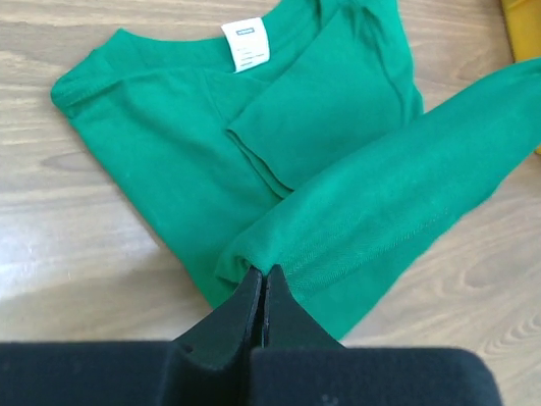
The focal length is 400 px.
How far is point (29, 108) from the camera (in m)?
0.213
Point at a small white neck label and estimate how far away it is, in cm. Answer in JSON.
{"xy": [247, 39], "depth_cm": 27.2}
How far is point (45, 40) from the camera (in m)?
0.222
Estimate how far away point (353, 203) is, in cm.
16.2
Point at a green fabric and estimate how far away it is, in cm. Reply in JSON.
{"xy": [302, 162], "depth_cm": 28.8}
